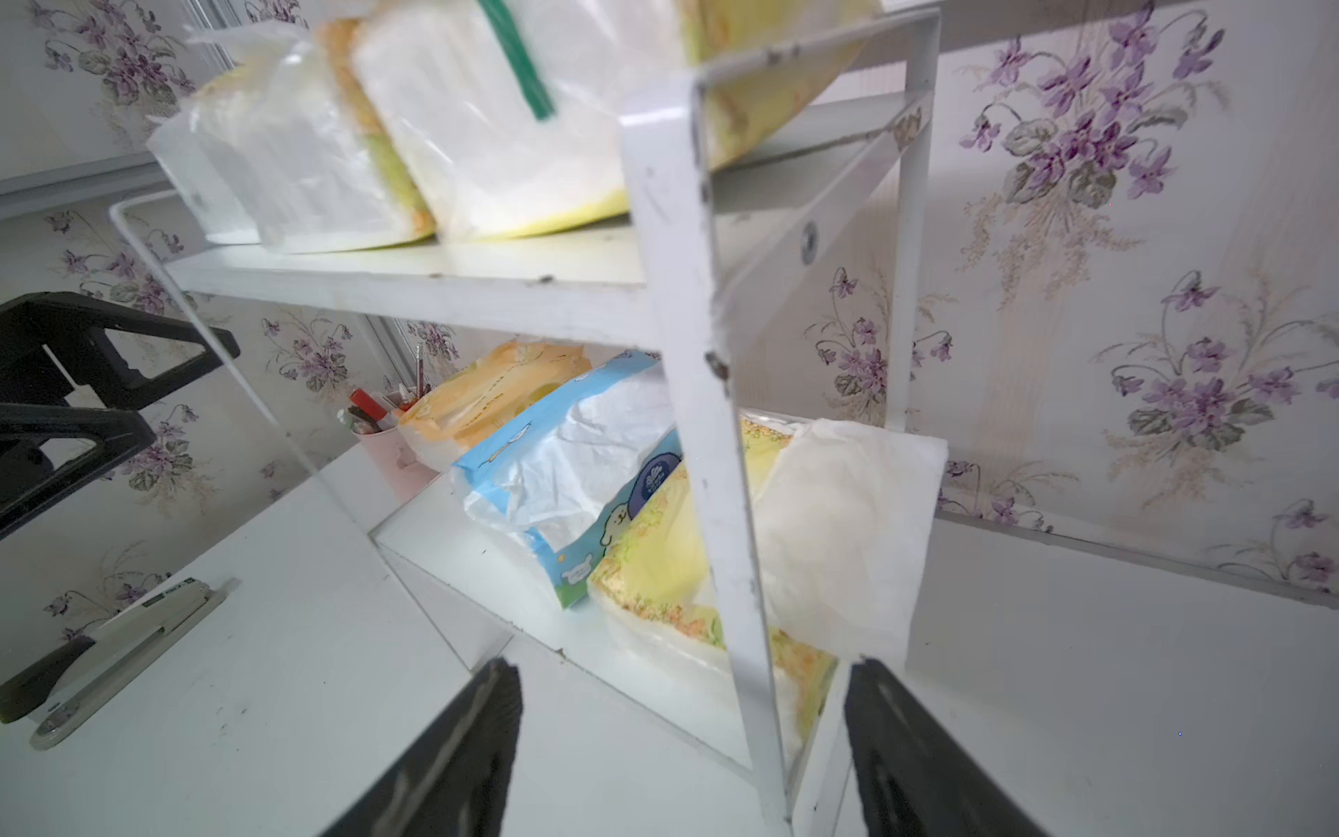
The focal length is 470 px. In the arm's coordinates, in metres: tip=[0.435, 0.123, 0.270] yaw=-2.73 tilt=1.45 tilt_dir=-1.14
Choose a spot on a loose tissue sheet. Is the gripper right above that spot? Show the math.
Loose tissue sheet: pixel (849, 529)
Where the gripper would land: below the picture
Offset right in the picture ≈ 0.062 m
Offset up in the picture ≈ 0.087 m
Picture right, in the arm's axes = (cos(yaw), sin(yaw)) = (cos(-2.73), sin(-2.73)) = (-0.916, -0.400)
Picture up, in the arm's axes = (-sin(yaw), cos(yaw)) = (0.400, -0.916)
Move = offset right × picture right + offset up × picture up = 0.062 × (-0.916, -0.400) + 0.087 × (0.400, -0.916) = (-0.022, -0.104) m
Goal = tip + move = (0.435, 0.123) + (-0.022, -0.104) = (0.413, 0.019) m
Length of the move = √((-0.022)² + (-0.104)²) = 0.106 m
Lined up (within 0.02 m)? 0.106 ≥ 0.02, so no
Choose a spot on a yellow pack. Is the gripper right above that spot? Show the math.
Yellow pack: pixel (653, 586)
Where the gripper would land: below the picture
Offset right in the picture ≈ -0.022 m
Offset up in the picture ≈ 0.075 m
Picture right, in the arm's axes = (cos(yaw), sin(yaw)) = (cos(-2.73), sin(-2.73)) = (-0.916, -0.400)
Picture up, in the arm's axes = (-sin(yaw), cos(yaw)) = (0.400, -0.916)
Move = offset right × picture right + offset up × picture up = -0.022 × (-0.916, -0.400) + 0.075 × (0.400, -0.916) = (0.050, -0.060) m
Goal = tip + move = (0.435, 0.123) + (0.050, -0.060) = (0.485, 0.063) m
Length of the move = √(0.050² + (-0.060)²) = 0.078 m
Lined up (within 0.02 m)? 0.078 ≥ 0.02, so no
